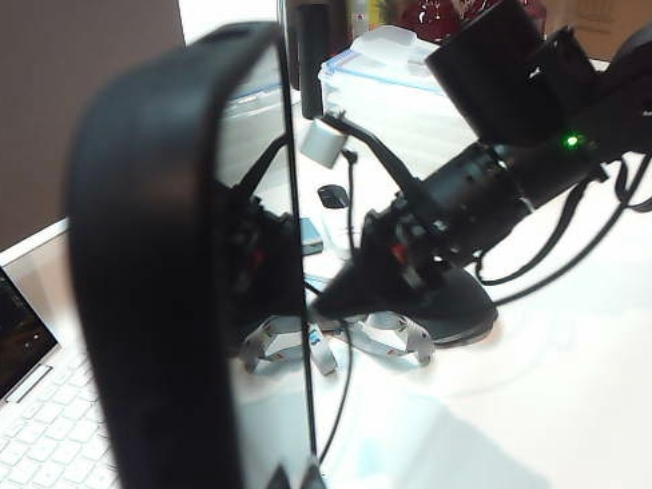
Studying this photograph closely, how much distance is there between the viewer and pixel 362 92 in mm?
775

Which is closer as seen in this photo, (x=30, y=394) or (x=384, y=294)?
(x=384, y=294)

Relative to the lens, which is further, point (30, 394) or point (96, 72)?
point (96, 72)

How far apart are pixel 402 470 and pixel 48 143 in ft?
1.559

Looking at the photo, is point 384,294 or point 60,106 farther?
point 60,106

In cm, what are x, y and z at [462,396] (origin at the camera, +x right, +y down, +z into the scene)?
(11.1, 12.3, 48.9)

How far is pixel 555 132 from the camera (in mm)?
340

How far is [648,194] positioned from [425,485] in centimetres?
49.1

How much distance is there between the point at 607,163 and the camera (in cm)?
33.6

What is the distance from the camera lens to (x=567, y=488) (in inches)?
16.59

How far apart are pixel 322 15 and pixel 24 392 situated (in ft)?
2.049

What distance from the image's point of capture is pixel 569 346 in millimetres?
531

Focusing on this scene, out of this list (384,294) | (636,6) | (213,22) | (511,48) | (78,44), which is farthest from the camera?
(213,22)

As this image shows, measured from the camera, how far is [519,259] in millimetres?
632

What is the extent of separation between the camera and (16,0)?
1.833ft

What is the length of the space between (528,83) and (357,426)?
0.279 metres

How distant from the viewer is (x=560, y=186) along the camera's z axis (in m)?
0.350

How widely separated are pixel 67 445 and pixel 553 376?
386 millimetres

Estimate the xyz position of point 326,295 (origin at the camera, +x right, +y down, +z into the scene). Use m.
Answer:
(0.000, 0.033, 0.391)

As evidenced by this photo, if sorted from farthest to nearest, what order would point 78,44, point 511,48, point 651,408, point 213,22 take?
point 213,22 → point 78,44 → point 651,408 → point 511,48

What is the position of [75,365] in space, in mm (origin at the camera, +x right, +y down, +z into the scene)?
(-212, 102, 518)

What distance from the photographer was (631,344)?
0.532m

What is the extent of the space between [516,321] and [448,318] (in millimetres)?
74
